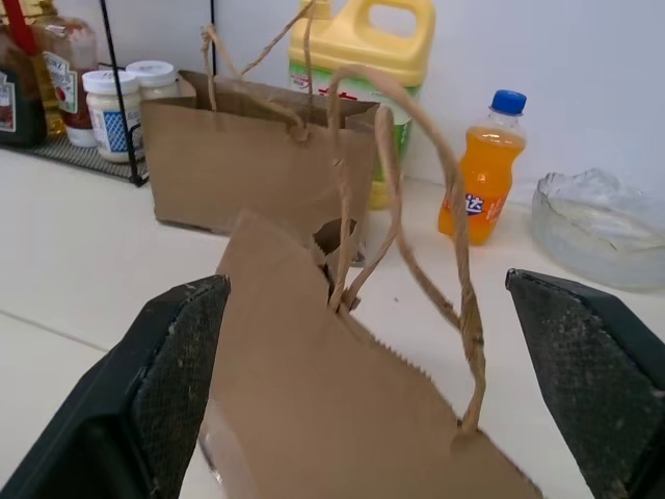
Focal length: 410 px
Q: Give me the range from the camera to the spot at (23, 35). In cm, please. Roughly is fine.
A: Looks like 47 cm.
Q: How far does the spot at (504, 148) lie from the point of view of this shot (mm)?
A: Its depth is about 396 mm.
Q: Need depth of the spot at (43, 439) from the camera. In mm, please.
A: Somewhere near 55 mm.
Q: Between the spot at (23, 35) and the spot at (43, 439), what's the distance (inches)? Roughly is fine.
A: That's roughly 23 in.
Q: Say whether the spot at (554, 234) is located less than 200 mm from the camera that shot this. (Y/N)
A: N.
